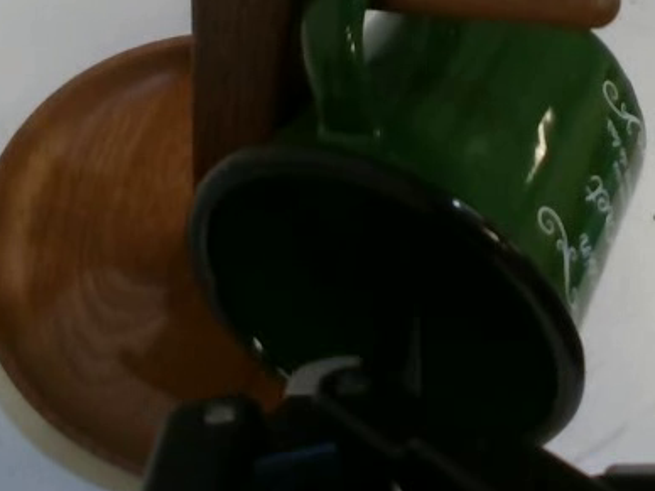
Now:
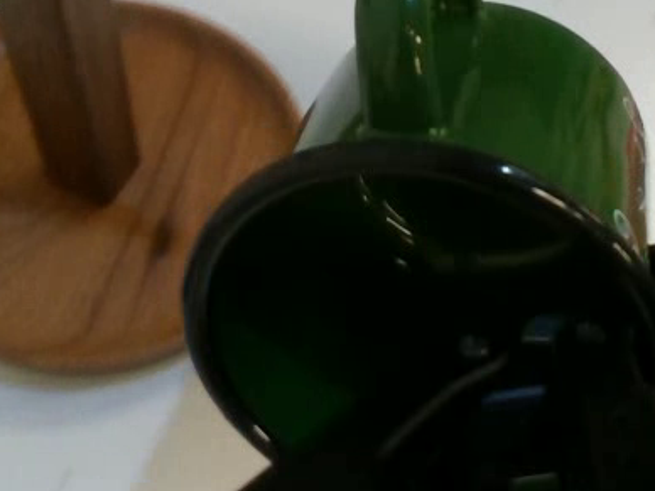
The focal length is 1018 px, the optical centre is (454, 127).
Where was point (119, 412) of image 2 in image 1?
out of view
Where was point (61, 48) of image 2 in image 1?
[267, 110]
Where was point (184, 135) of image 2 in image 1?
hidden
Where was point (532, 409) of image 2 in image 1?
moved
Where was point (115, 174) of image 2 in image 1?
hidden
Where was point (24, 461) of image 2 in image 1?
out of view
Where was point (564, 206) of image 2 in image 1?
moved
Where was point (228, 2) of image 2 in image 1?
hidden
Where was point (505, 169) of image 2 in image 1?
moved
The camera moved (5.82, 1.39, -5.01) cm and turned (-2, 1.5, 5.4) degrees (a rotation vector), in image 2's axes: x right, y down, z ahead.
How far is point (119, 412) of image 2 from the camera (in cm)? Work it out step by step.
Same point in image 1: out of view, so can't triangulate
Depth ≈ 33.0 cm
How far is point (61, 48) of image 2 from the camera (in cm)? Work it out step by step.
Same point in image 1: (267, 110)
Lens distortion: small
Without the rotation = (267, 110) rotated by (2, -1.5, -5.4) degrees = (237, 93)
Shift in x = 237 − 61 = 176 px
Pixels from centre = 237 − 454 = -217 px
Depth = (focal length × move right − pixels from centre × move ahead) ÷ shift = (1018 × 5.82 − (-217) × (-5.01)) ÷ 176 = (5924.76 − 1087.17) ÷ 176 = 4837.59 ÷ 176 = 27.5 cm
